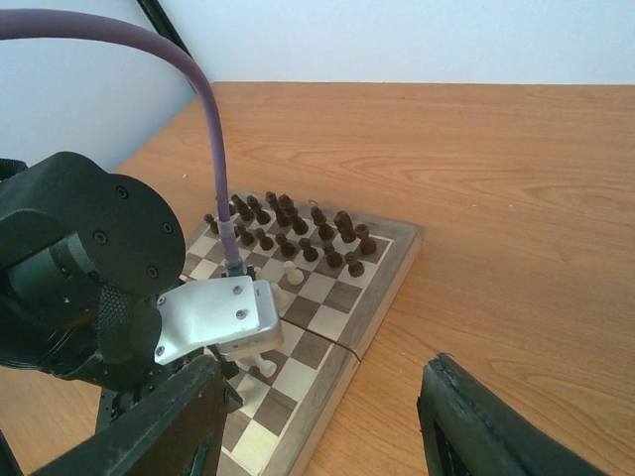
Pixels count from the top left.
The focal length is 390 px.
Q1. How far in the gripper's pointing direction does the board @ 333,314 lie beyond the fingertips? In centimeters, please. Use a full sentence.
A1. Projected onto the approach axis, the distance from the fingertips to the board @ 333,314 comes to 22.4 centimeters.

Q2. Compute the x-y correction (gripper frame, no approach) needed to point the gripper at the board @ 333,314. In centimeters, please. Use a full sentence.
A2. To line the gripper up with the board @ 333,314 in its own frame, it should move 1.0 centimeters to the right and 15.0 centimeters down.

